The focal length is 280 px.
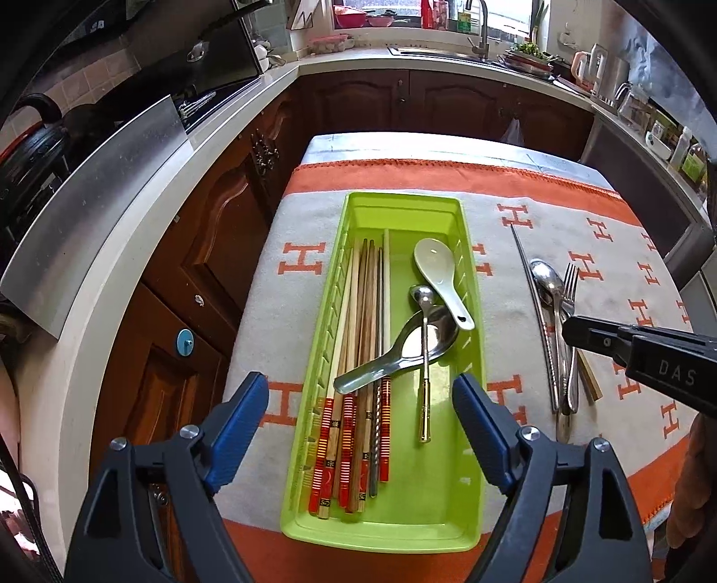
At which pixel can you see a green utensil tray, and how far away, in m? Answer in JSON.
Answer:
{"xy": [473, 287], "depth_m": 0.200}

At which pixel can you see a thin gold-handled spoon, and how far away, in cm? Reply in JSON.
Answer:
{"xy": [424, 380], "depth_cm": 19.7}

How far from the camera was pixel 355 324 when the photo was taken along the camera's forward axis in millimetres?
225

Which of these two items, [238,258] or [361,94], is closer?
[238,258]

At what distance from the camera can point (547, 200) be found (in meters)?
0.324

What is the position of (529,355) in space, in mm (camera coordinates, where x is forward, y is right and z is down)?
(209, 155, 46)

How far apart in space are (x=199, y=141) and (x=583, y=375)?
1.795ft

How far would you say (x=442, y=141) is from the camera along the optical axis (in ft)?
1.395

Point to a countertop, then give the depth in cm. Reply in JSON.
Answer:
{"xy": [135, 215], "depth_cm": 21.4}

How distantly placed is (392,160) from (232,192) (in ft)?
0.932

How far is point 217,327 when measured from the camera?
15.72 inches

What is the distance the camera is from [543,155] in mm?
416

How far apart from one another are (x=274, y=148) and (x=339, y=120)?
14.36 inches

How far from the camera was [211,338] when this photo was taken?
382 millimetres

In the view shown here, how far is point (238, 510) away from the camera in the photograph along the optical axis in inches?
6.14

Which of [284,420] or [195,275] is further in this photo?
[195,275]

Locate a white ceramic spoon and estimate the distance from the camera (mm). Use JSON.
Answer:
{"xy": [437, 273], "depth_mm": 245}

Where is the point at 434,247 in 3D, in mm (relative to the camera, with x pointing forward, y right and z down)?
(263, 77, -56)

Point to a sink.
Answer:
(447,50)

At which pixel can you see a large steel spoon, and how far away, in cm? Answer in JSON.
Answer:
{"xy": [403, 349], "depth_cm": 21.2}

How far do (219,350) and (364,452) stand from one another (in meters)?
0.323

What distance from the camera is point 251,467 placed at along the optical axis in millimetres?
176

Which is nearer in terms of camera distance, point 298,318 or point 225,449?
point 225,449
